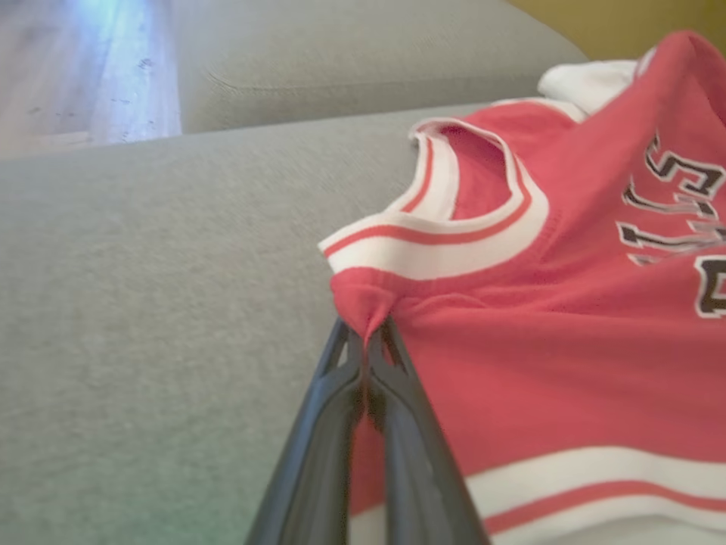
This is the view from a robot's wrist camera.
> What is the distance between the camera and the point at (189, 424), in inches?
4.2
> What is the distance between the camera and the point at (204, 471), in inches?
3.9
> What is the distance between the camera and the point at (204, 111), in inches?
15.9
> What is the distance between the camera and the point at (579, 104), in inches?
10.2
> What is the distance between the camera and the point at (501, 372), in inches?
4.6
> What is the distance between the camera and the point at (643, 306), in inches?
5.2
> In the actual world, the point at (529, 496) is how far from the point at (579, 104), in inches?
10.4
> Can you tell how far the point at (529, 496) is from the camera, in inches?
3.7
